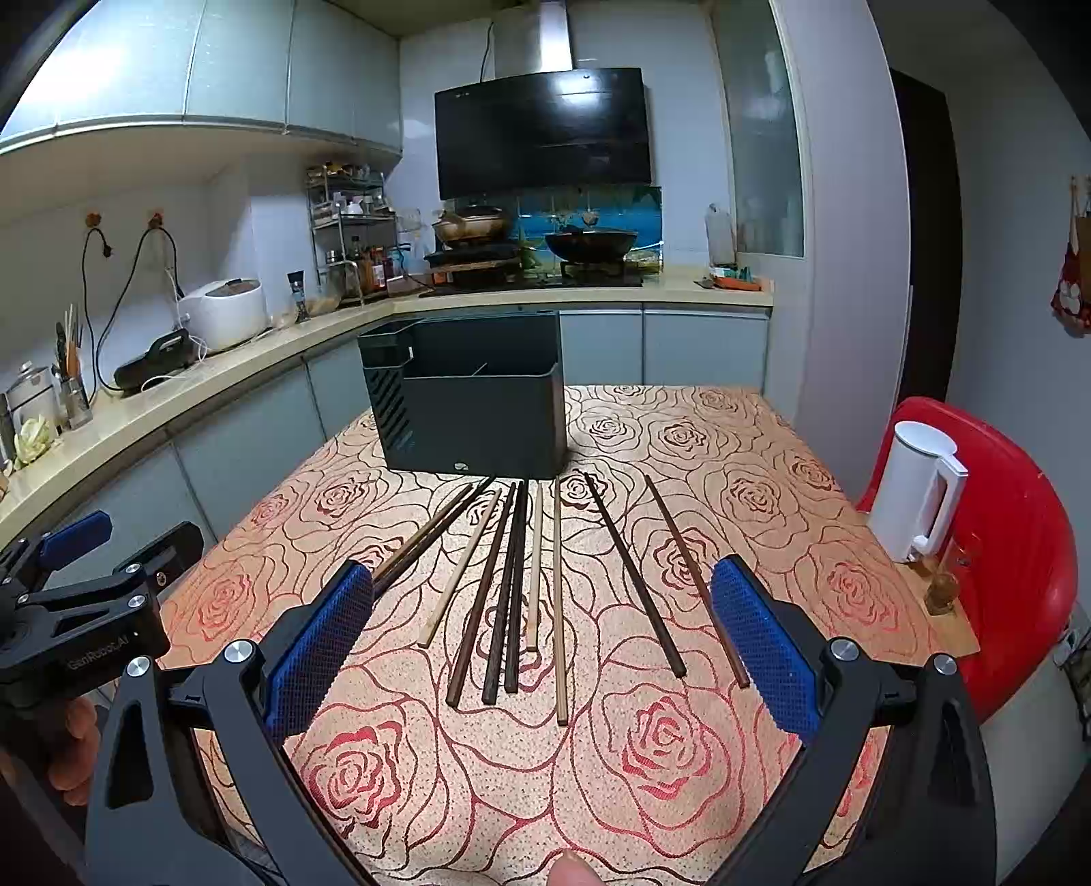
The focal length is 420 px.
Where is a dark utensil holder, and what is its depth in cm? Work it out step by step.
Pixel: (464, 395)
Opposite edges: (459, 319), (466, 473)
Size in pixels = sqrt((466 - 459)**2 + (473 - 319)**2) = 154 px
Real size ~ 16.5 cm
Depth = focal length * real size / size in pixels = 420 * 16.5 / 154 = 45.0 cm
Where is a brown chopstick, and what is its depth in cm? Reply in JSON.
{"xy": [687, 555], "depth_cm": 31.2}
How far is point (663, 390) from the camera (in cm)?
64.4
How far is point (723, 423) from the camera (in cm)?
52.7
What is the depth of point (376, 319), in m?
1.205
